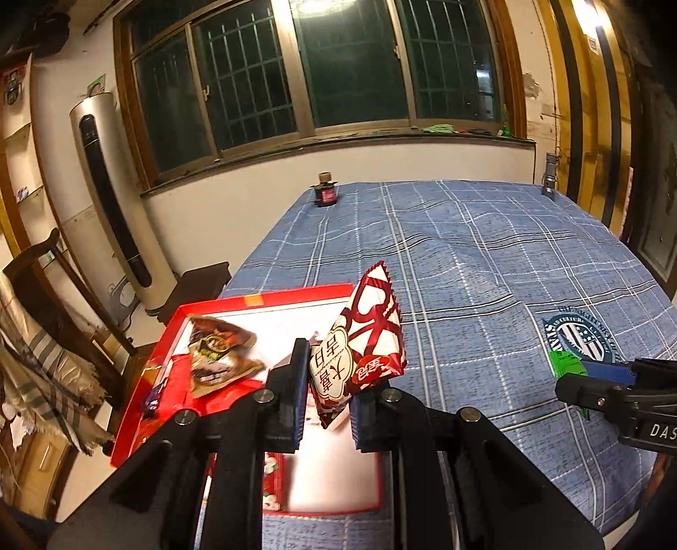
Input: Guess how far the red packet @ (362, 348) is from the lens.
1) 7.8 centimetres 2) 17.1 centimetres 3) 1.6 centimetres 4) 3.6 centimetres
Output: 1
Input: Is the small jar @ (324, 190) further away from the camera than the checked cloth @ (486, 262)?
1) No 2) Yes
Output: 2
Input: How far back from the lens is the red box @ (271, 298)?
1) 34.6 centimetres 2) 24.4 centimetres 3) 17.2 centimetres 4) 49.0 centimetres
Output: 1
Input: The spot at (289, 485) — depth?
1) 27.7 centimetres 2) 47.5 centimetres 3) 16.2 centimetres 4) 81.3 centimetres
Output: 3
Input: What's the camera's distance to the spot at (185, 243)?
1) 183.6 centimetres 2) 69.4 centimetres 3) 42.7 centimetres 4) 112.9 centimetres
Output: 1
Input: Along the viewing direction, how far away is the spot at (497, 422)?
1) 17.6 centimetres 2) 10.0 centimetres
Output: 1
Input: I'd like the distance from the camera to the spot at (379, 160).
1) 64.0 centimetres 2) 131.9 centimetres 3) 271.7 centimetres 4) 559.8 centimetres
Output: 2
